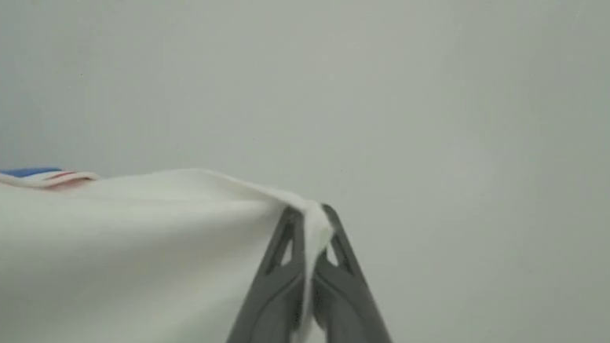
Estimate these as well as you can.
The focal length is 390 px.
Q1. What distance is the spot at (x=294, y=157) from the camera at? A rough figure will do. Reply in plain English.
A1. Depth: 328 mm.

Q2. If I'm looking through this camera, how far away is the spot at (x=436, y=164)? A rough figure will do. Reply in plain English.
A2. Roughly 333 mm from the viewpoint.

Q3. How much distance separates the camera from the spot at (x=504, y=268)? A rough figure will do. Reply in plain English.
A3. Looks like 344 mm.

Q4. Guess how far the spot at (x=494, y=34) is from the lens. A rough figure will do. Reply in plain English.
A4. It's roughly 321 mm from the lens.

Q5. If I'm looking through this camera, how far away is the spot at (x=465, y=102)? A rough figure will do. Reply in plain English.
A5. It's about 328 mm away.

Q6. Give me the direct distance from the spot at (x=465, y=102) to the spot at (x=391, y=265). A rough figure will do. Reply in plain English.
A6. My estimate is 155 mm.

